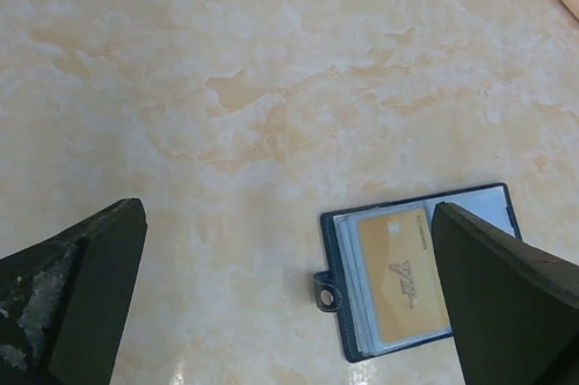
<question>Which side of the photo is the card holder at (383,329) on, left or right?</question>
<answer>Right.</answer>
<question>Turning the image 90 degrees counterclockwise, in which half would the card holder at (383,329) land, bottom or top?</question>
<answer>Top.</answer>
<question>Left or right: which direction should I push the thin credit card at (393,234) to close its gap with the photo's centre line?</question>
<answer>Left.</answer>
